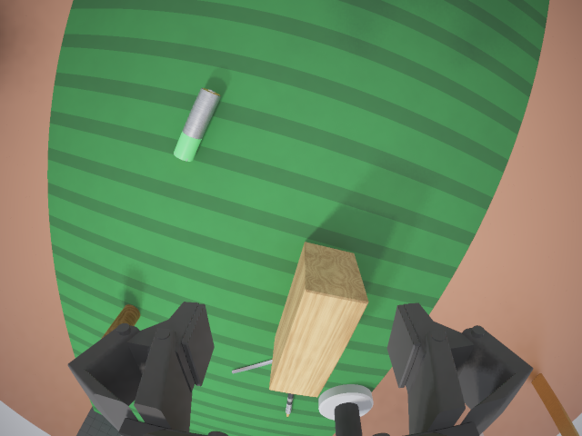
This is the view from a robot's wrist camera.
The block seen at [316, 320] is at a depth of 0.25 m.
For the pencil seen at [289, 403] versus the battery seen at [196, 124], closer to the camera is the battery.
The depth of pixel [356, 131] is 0.27 m.
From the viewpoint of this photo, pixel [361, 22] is 0.23 m away.
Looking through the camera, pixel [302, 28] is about 0.24 m away.
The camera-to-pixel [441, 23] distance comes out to 0.22 m.
